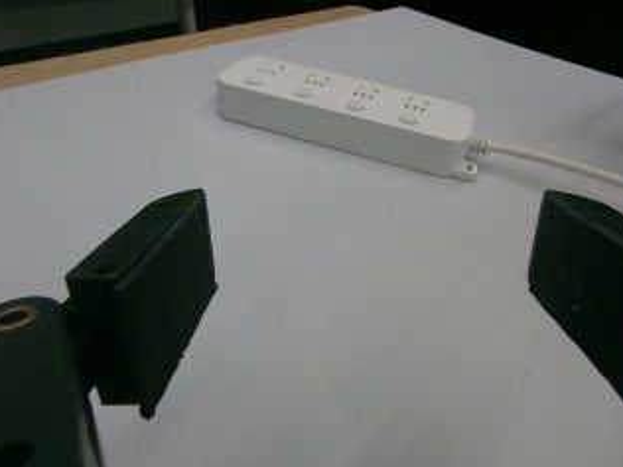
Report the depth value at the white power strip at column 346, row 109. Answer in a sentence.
Along the camera's viewing axis, the white power strip at column 346, row 109 is 31.8 centimetres out.
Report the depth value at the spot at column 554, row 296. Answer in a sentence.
Along the camera's viewing axis, the spot at column 554, row 296 is 9.3 centimetres out.
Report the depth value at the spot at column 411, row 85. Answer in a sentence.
Along the camera's viewing axis, the spot at column 411, row 85 is 43.7 centimetres out.
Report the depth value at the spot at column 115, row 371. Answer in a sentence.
Along the camera's viewing axis, the spot at column 115, row 371 is 7.7 centimetres out.
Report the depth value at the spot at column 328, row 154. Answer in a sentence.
Along the camera's viewing axis, the spot at column 328, row 154 is 32.8 centimetres out.
